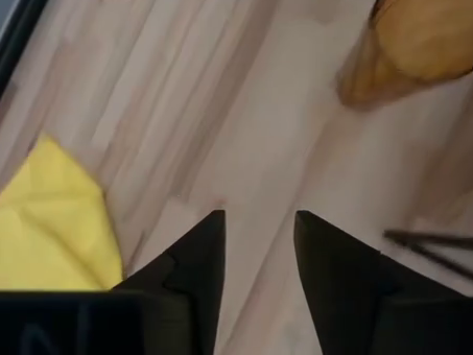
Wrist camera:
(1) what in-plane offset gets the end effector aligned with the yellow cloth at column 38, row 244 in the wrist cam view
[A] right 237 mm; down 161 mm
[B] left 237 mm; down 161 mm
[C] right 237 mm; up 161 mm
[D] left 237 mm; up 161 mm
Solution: [B]
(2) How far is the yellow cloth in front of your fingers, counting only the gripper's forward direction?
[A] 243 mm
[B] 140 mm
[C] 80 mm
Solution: [A]
